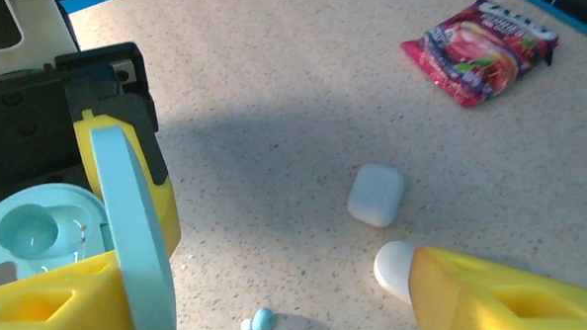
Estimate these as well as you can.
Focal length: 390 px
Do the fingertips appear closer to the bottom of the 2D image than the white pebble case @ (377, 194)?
yes
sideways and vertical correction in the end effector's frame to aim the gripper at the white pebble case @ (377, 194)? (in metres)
0.093 m right, then 0.141 m down
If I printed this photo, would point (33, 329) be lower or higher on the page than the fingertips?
lower
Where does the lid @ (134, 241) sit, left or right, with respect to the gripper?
left
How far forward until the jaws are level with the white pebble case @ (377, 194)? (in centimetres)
22.1 cm
